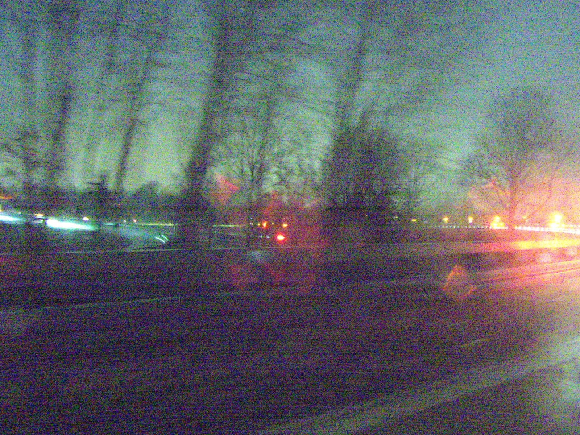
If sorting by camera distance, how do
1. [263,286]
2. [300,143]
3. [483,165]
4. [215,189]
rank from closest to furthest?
1. [215,189]
2. [263,286]
3. [300,143]
4. [483,165]

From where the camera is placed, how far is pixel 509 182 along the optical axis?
1136 inches

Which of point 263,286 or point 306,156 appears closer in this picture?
point 263,286

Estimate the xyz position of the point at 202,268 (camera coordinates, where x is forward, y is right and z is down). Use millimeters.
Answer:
(3713, -924, 514)

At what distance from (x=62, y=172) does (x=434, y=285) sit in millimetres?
8591

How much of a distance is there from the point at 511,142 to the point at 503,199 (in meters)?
4.74

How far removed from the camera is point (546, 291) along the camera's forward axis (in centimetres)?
771

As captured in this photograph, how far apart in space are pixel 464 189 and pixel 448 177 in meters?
20.5

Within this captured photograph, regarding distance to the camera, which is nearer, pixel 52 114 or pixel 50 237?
pixel 52 114

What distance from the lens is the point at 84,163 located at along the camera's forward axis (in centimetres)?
1572

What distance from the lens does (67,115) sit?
7902 mm

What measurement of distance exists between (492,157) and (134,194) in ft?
83.2

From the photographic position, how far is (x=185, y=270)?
3.53m

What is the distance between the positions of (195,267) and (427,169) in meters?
11.1

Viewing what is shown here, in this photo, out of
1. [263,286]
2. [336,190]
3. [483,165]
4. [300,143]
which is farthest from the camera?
[483,165]

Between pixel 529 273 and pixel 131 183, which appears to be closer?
pixel 529 273

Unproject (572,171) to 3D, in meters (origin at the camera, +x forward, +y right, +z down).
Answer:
(25.48, 19.38, -3.03)

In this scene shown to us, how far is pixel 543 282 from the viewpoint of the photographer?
7.91 m

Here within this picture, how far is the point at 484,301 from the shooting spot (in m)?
6.44

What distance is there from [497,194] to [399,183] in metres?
14.5

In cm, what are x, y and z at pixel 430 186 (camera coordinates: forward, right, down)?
(1587, 608, -130)

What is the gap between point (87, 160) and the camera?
15815mm

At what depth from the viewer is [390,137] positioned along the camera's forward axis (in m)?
10.2
